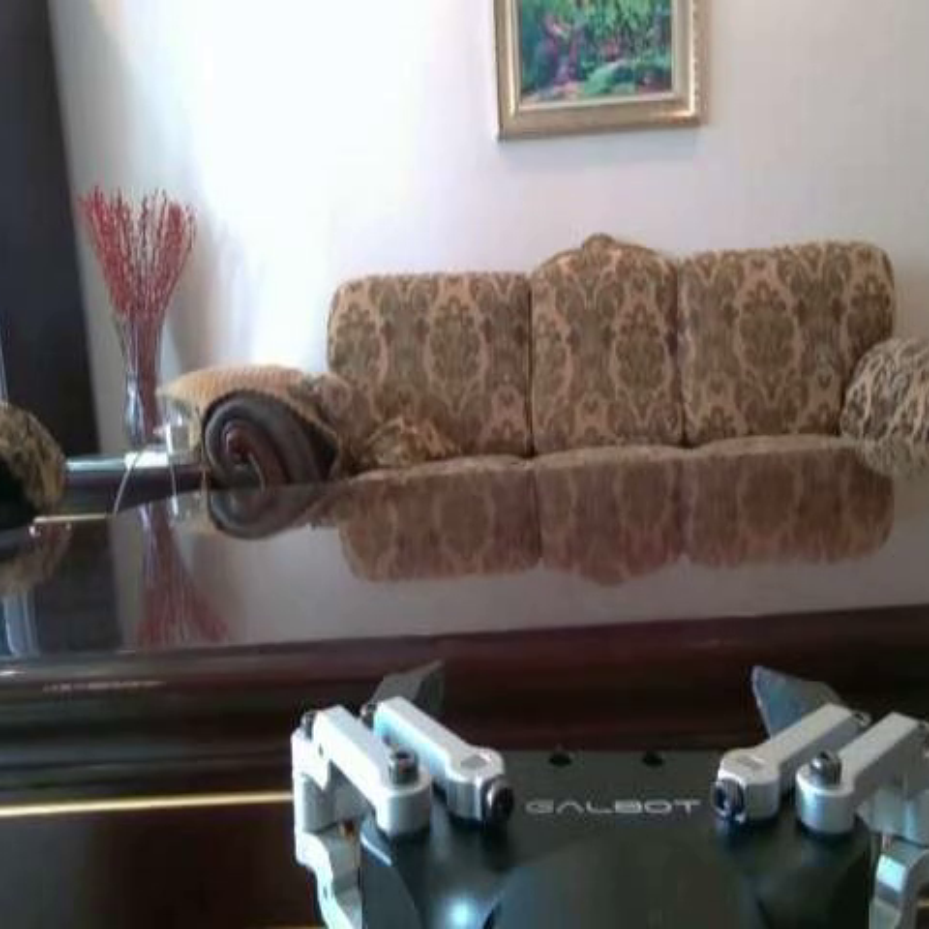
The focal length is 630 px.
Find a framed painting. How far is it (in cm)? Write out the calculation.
Location: (585, 66)
Endpoints: (498, 69), (703, 69)
Size in the image = 703 - 498 = 205 px
True size ≈ 81.0 cm
Depth = focal length × true size / size in the image = 630 × 81.0 / 205 = 248.9 cm
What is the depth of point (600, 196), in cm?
254.2
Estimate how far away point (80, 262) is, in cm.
264.7
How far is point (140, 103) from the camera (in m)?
2.60
